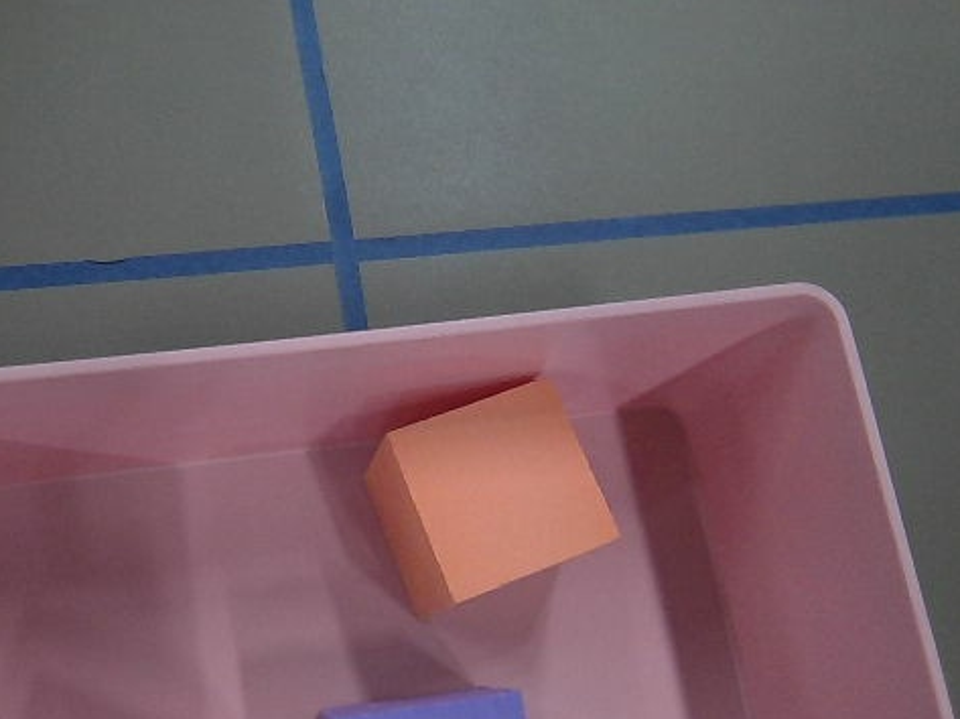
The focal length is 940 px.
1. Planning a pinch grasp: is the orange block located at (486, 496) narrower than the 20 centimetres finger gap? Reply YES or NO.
YES
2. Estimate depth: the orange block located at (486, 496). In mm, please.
Estimated at 317 millimetres.
